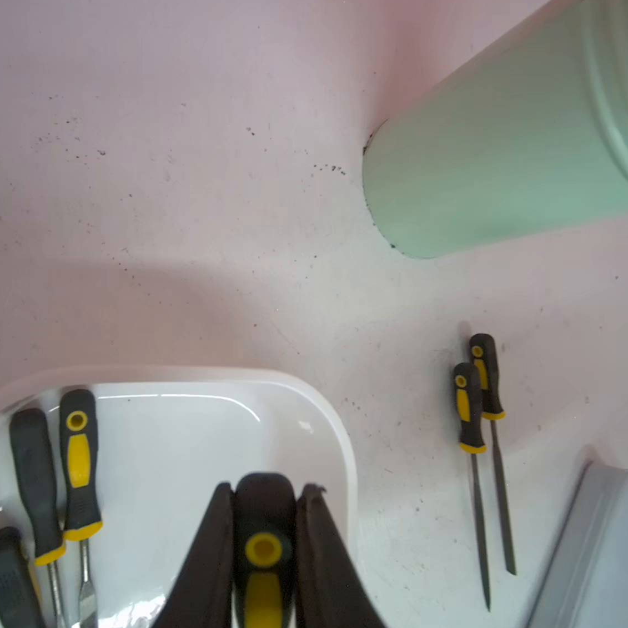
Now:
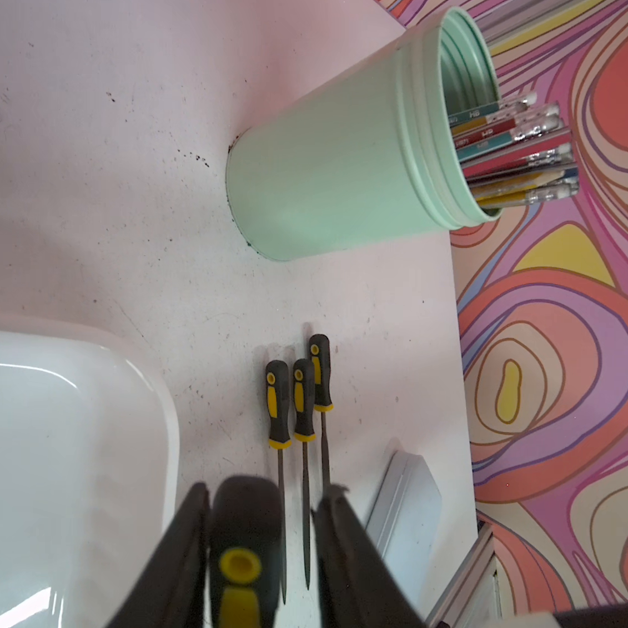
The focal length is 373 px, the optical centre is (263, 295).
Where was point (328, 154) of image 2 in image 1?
[490, 141]
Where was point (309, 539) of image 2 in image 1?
[485, 557]
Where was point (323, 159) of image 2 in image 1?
[484, 148]
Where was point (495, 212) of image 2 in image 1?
out of view
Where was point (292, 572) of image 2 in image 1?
[470, 591]
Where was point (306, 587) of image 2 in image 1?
[487, 609]
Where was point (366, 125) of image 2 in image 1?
[541, 101]
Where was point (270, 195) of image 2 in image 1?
[416, 195]
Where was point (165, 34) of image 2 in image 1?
[291, 52]
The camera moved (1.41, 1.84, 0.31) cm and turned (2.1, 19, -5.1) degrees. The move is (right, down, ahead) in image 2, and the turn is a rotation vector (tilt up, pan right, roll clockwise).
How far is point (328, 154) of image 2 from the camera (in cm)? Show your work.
Match in image 1: (490, 141)
Lens distortion: small, but non-square pixels can throw off triangulation
Depth by eye ≈ 20.9 cm
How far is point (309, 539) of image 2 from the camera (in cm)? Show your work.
Match in image 1: (485, 557)
Lens distortion: small, but non-square pixels can throw off triangulation
Depth by eye ≈ 30.7 cm
